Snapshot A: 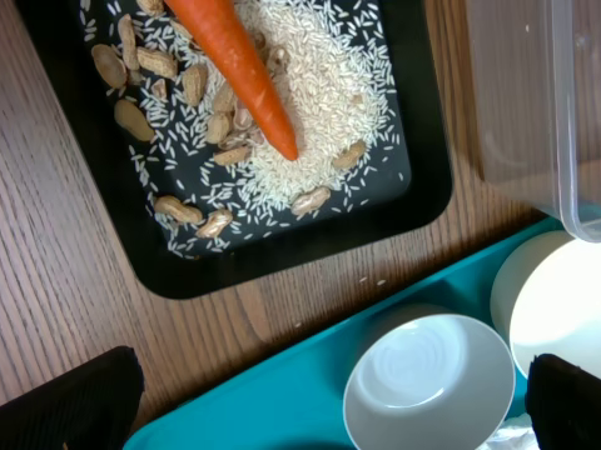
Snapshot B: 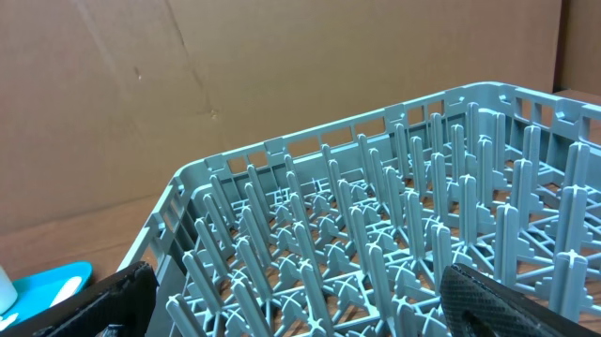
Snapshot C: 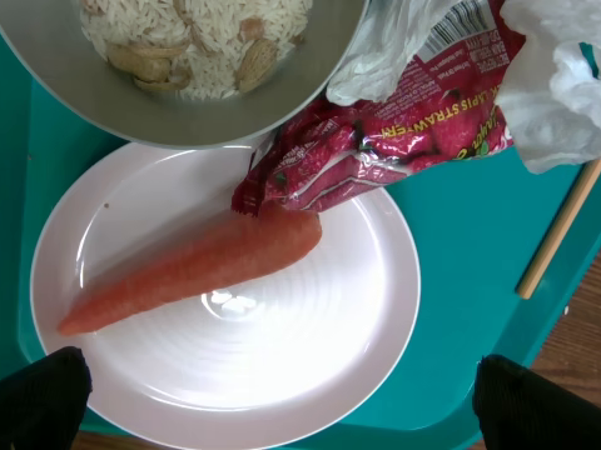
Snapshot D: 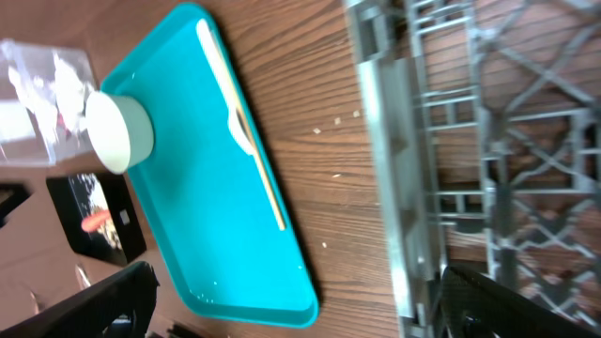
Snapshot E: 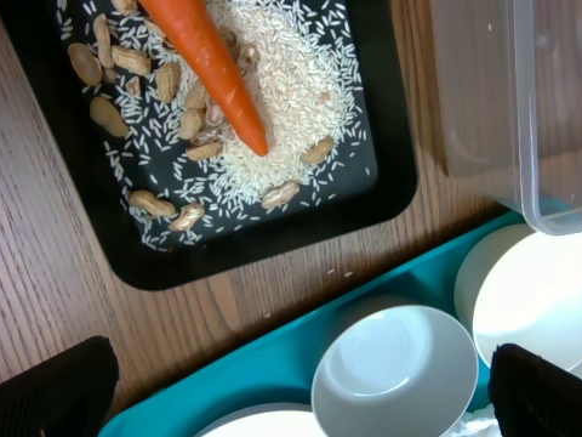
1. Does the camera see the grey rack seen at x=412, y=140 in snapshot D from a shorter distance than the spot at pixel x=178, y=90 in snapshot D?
Yep.
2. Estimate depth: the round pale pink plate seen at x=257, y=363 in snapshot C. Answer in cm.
I'd say 23.2 centimetres.
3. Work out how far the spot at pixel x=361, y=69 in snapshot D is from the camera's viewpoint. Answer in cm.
Roughly 16.3 centimetres from the viewpoint.
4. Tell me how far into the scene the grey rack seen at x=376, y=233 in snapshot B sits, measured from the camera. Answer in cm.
34.3 centimetres.
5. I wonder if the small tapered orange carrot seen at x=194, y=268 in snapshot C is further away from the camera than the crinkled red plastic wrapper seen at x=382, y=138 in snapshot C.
Yep.
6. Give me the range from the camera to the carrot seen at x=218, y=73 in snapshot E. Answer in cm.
21.1 centimetres.
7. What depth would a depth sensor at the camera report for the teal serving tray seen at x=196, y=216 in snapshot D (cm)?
Roughly 45.7 centimetres.
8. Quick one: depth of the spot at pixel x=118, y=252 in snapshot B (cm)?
Estimated at 49.0 centimetres.
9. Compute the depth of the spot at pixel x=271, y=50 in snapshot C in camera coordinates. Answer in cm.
16.1 centimetres.
